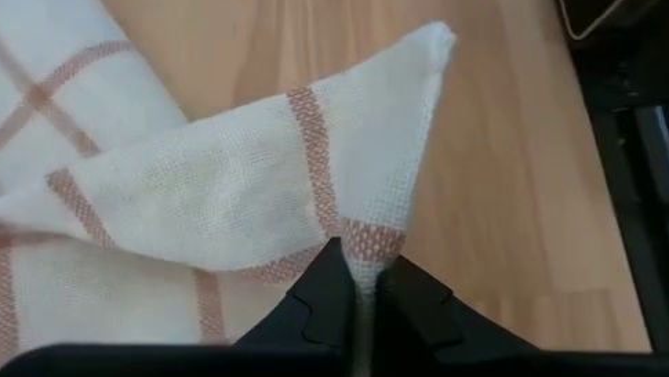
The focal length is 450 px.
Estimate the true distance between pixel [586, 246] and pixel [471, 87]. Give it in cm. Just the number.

6.4

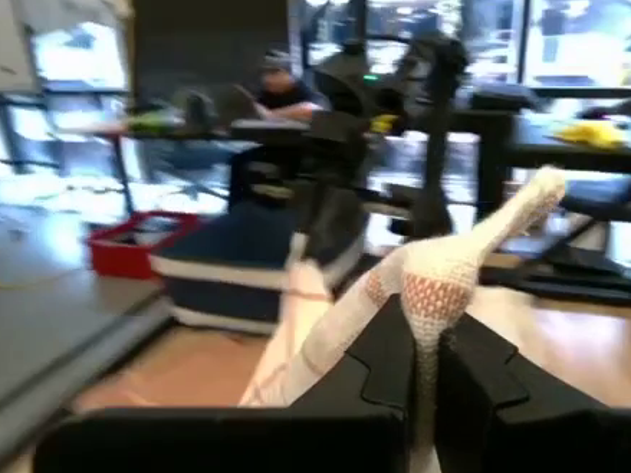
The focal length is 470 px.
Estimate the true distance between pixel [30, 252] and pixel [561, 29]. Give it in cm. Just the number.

375.0

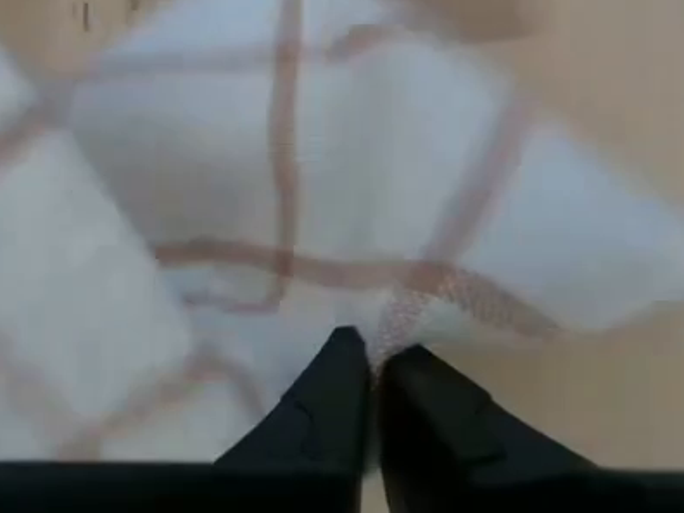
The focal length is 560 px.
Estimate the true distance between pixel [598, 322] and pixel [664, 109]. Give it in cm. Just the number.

5.6

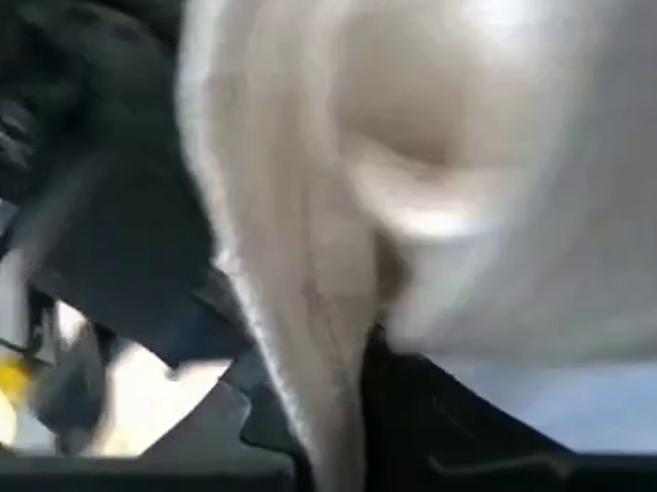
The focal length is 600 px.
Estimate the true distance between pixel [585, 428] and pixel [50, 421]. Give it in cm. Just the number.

15.4

